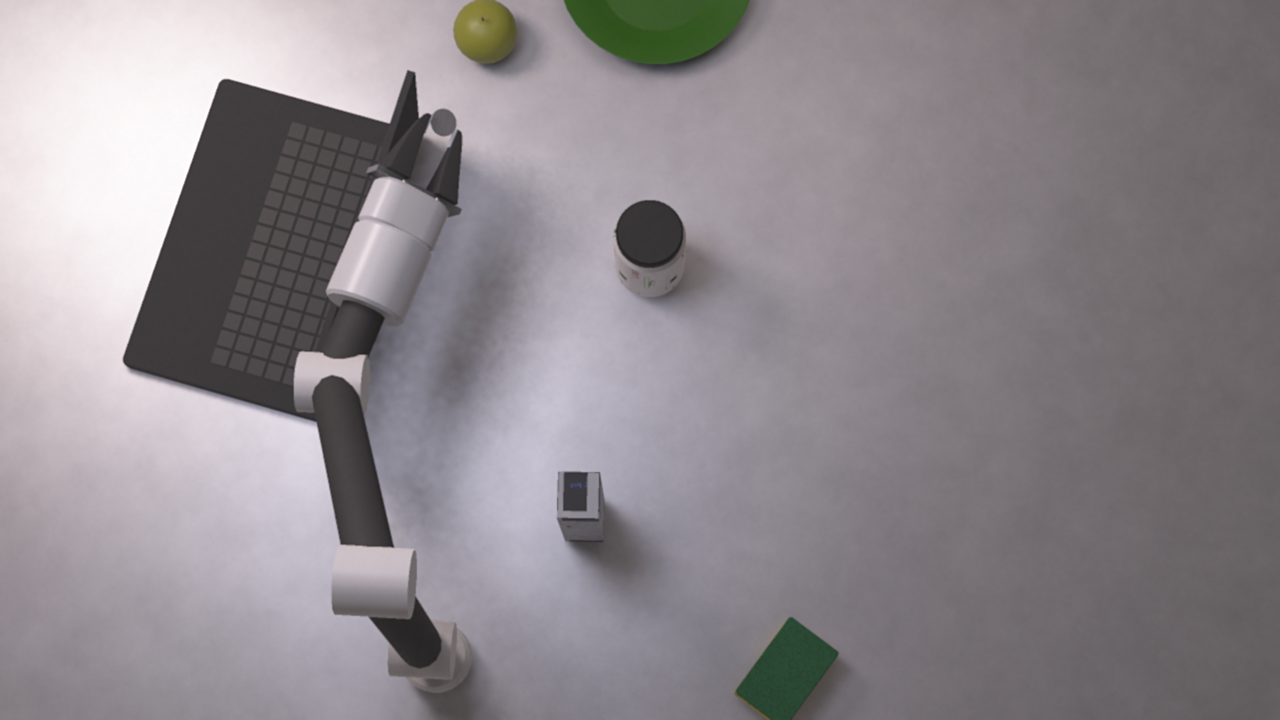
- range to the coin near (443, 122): 1.79 m
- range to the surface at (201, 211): 2.06 m
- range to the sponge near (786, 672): 1.93 m
